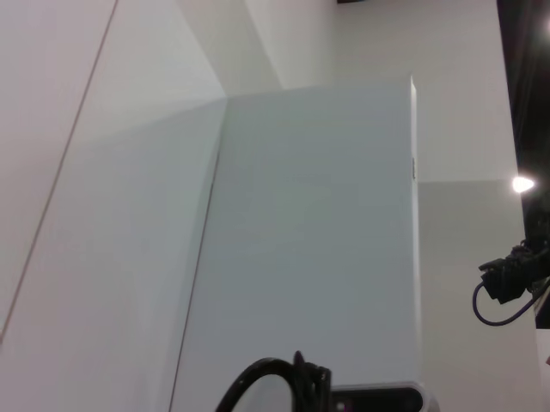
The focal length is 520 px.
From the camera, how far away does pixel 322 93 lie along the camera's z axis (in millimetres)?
1029

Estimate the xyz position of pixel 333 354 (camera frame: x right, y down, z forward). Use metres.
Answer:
(0.095, 0.219, 0.781)

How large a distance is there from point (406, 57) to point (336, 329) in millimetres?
1755

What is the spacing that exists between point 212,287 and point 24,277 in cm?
36.9

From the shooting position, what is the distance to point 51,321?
22.93 inches

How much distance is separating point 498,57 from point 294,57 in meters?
1.01

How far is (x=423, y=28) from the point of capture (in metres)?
2.31

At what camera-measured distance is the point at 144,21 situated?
789 mm

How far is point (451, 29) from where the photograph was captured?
2279 mm

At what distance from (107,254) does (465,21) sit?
2.10m

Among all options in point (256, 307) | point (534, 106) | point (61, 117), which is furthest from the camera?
point (534, 106)

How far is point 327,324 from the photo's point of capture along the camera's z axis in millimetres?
804

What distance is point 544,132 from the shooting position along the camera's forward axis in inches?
163.90

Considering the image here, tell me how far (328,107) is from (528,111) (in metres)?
3.63

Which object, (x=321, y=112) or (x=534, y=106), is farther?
(x=534, y=106)

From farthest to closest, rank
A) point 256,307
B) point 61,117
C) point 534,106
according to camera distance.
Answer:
1. point 534,106
2. point 256,307
3. point 61,117

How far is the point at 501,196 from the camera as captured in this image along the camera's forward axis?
1880 mm

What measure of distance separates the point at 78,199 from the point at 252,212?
0.36m

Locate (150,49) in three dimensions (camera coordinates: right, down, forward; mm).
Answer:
(-180, -243, 802)

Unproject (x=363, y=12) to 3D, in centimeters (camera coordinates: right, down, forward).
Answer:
(43.5, -90.4, 242.9)

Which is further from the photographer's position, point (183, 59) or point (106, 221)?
point (183, 59)

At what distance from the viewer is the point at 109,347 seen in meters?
0.67

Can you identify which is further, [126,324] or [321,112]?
[321,112]
